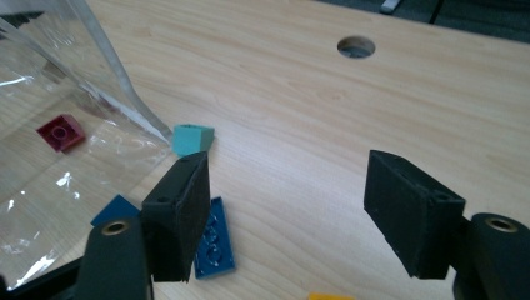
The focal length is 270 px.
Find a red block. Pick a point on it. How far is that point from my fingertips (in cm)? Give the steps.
Where the fingertips would meet: pixel (286, 166), depth ≈ 11.2 cm
Red block: pixel (61, 133), depth ≈ 30.4 cm
Ahead = object depth - fingertip depth = 30.4 - 11.2 = 19.2 cm
Right of the fingertips ≈ -23.8 cm
Down from the fingertips ≈ -2.6 cm
Distance = √(ahead² + right² + down²) = √(19.2² + (-23.8)² + (-2.6)²) = 30.7 cm
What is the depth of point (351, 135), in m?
0.285
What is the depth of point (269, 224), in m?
0.241
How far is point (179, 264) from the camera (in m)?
0.072
